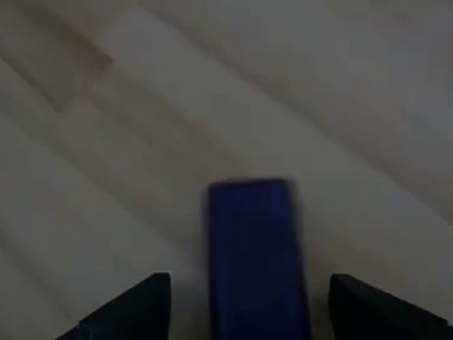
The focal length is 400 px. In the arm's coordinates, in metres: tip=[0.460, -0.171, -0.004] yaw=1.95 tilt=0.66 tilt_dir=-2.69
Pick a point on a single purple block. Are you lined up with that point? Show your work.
Single purple block: pixel (257, 291)
Spot straight below the gripper: (253, 287)
Gap right in the picture ≈ 0.000 m
Gap up in the picture ≈ -0.002 m
Picture right, in the arm's axes = (cos(yaw), sin(yaw)) = (cos(1.95), sin(1.95)) = (-0.370, 0.929)
Picture up, in the arm's axes = (-sin(yaw), cos(yaw)) = (-0.929, -0.370)
Move = gap right × picture right + gap up × picture up = 0.000 × (-0.370, 0.929) + (-0.002) × (-0.929, -0.370) = (0.002, 0.001) m
Target = tip + move = (0.460, -0.171) + (0.002, 0.001) = (0.462, -0.170) m
Distance to move = √(0.002² + 0.001²) = 0.002 m
Lined up (within 0.02 m)? 0.002 < 0.02, so yes
